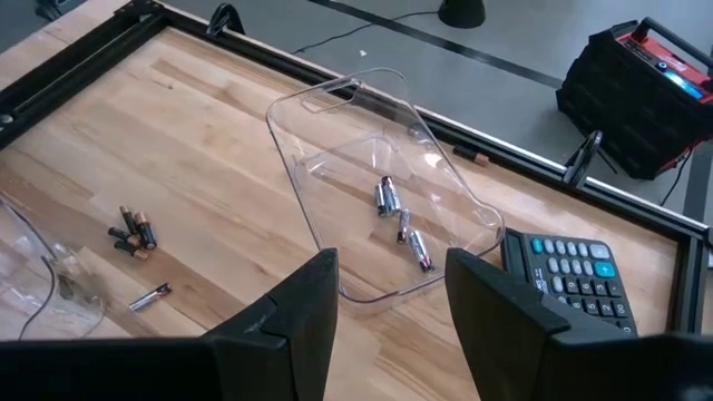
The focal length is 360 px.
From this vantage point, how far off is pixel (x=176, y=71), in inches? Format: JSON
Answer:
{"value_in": 23.5}
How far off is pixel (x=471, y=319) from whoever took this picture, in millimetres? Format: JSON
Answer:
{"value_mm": 86}
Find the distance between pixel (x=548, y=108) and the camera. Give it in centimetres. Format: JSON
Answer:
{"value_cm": 183.9}
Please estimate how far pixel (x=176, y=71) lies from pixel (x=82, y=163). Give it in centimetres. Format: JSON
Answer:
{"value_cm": 20.5}
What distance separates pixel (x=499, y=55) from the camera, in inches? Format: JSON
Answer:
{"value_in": 80.7}
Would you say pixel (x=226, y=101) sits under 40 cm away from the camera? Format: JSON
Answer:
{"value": false}
